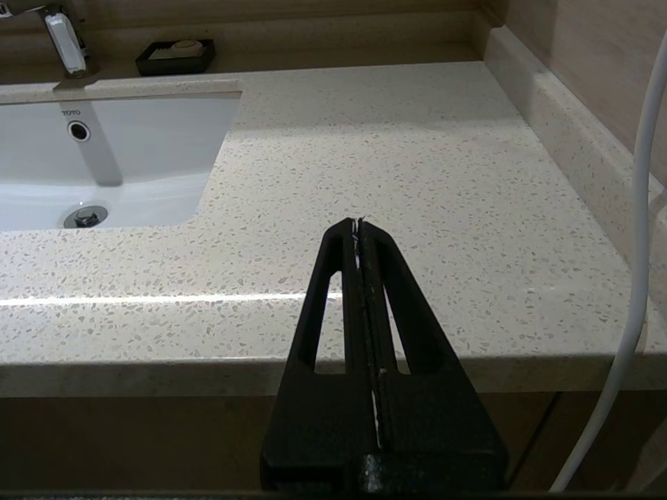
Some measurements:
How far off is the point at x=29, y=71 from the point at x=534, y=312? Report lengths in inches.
Approximately 28 in
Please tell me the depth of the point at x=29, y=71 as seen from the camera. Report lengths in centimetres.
Approximately 61 cm
